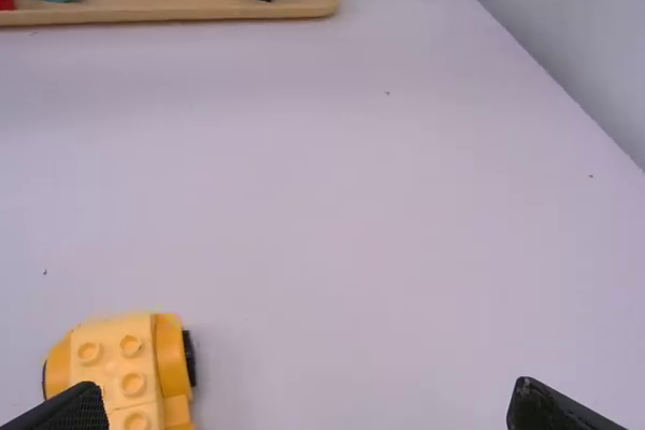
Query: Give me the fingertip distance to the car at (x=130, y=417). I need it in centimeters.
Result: Estimated at 9.2 centimeters.
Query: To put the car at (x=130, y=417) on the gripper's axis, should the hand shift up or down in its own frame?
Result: Shift down.
